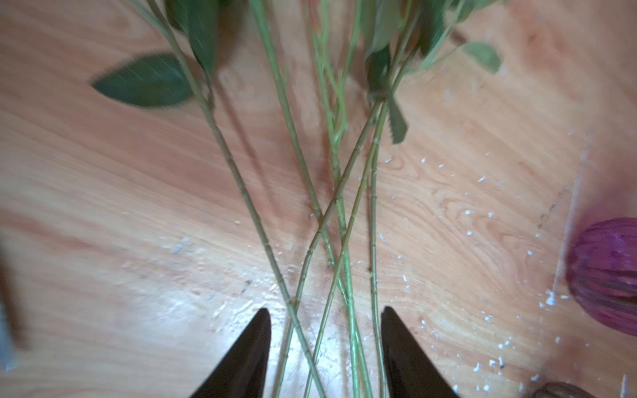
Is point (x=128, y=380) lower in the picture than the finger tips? yes
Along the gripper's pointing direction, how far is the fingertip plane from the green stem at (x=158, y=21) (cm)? 10.2 cm
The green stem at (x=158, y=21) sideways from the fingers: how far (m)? left by 0.100 m
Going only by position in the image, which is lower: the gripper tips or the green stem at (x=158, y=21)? the gripper tips
